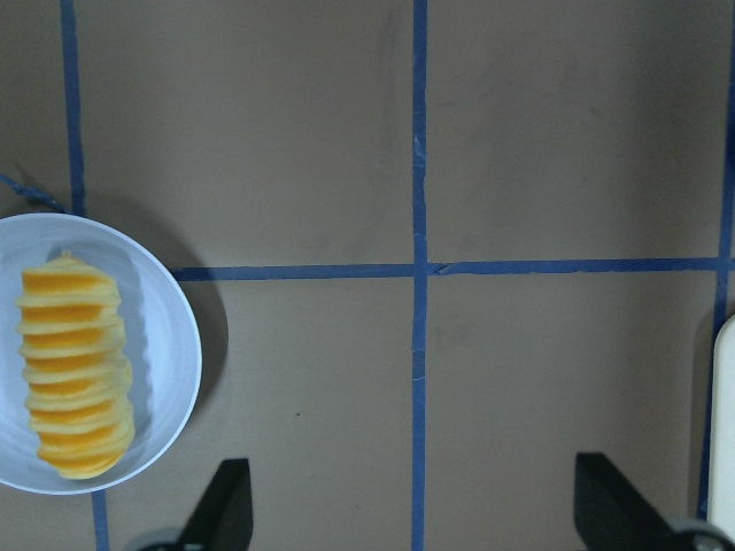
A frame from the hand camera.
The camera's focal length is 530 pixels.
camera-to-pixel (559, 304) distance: 410 millimeters
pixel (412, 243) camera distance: 397 millimeters
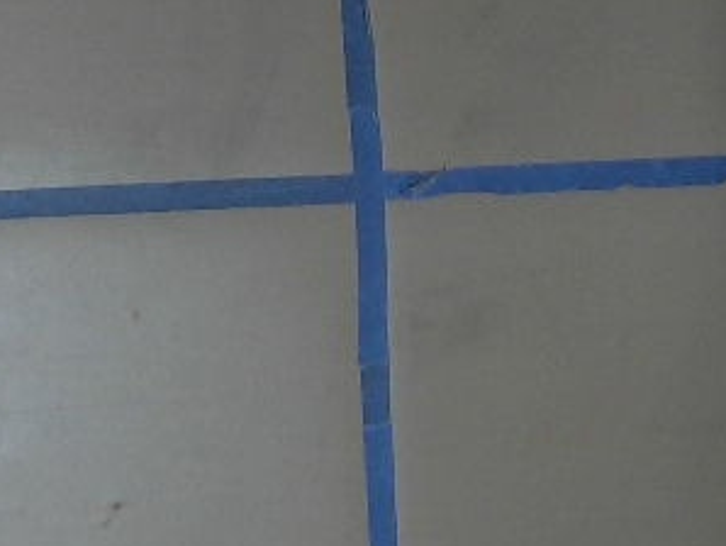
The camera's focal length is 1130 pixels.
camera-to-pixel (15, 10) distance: 366 millimeters
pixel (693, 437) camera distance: 400 millimeters
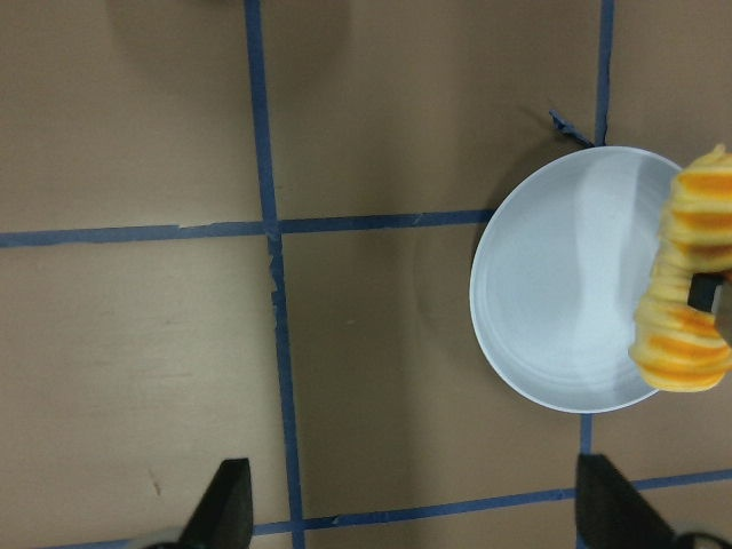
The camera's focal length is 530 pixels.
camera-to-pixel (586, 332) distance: 418 millimeters
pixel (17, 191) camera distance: 349 millimeters
